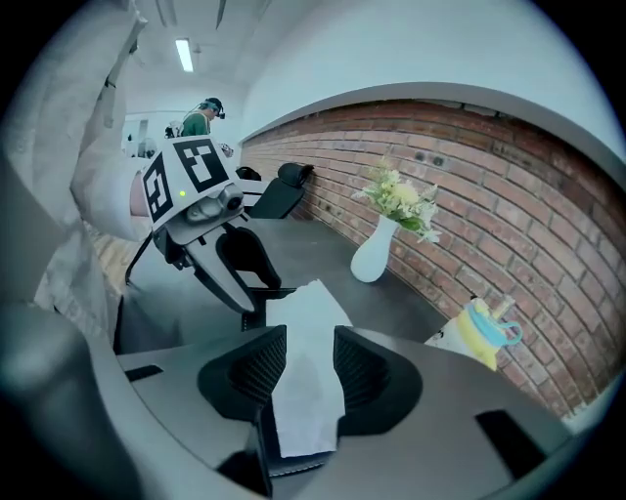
For the log: distance between the surface at (362, 194) and the surface at (203, 197)? (in inches) Round it. Format: JSON
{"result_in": 17}
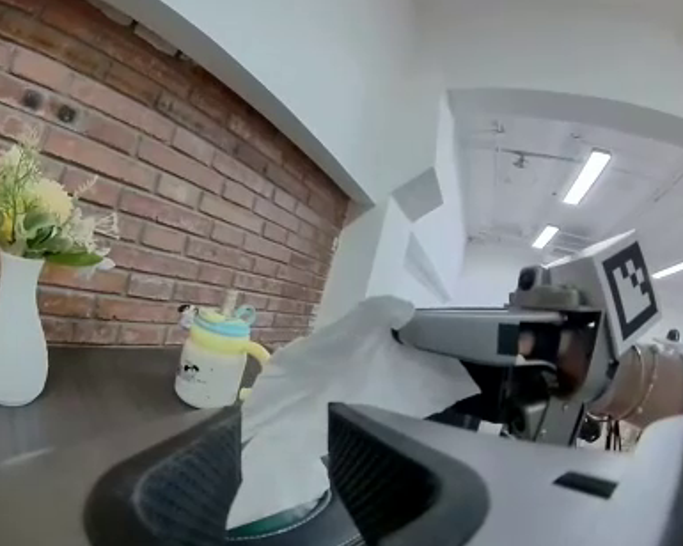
For the log: distance between the surface at (495, 110) and the surface at (376, 110)? (in inches) Round it. Format: JSON
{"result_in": 29}
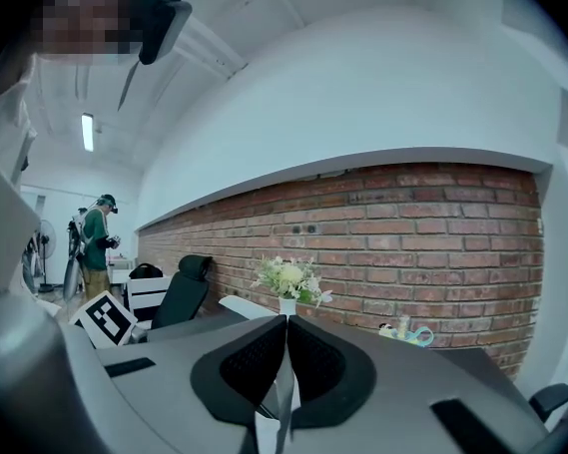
For the log: distance between the surface at (190, 251) and the surface at (345, 281)? (in inches) Round it. Format: JSON
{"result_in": 49}
